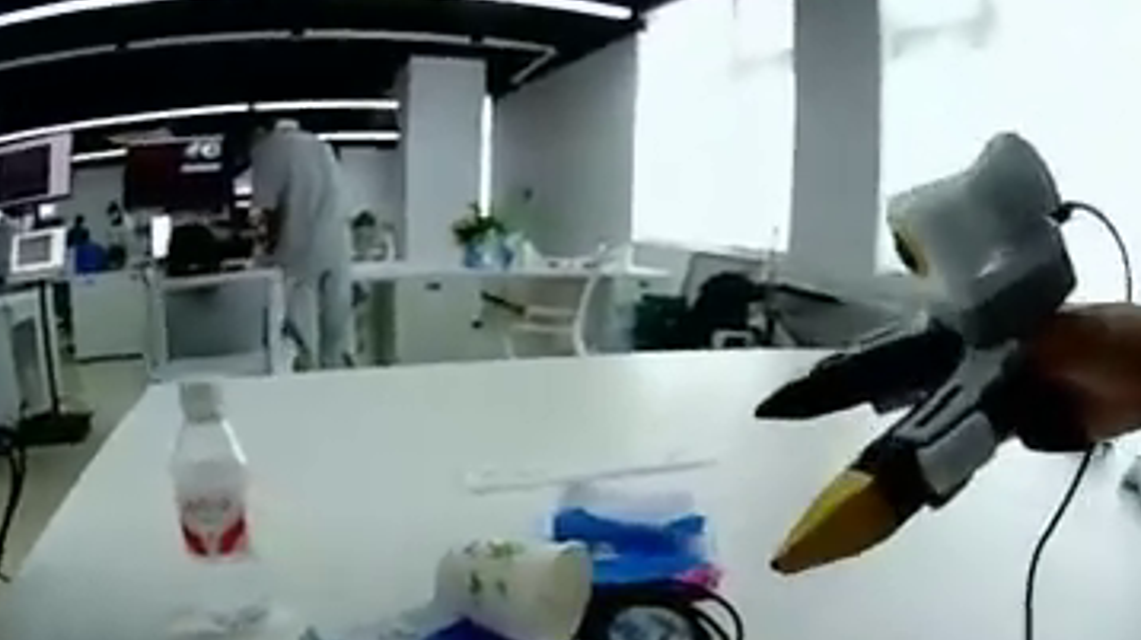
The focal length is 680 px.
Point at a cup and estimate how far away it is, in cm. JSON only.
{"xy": [511, 587], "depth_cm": 38.7}
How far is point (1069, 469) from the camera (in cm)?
73.6
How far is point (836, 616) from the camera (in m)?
0.46
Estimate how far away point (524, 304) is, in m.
3.88
